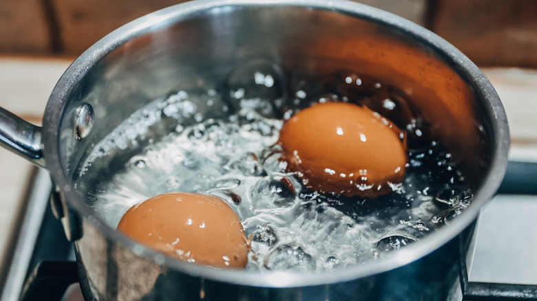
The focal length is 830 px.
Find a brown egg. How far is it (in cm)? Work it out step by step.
Pixel: (189, 229)
Edges: (124, 214), (247, 244)
Apparent span = √((247 - 124)² + (244 - 214)²) = 127 px
Real span ≈ 5.2 cm
Distance = focal length · real span / apparent span = 830 · 5.2 / 127 = 34.0 cm
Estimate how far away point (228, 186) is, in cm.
39.6
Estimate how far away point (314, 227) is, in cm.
37.2
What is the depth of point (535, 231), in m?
0.441
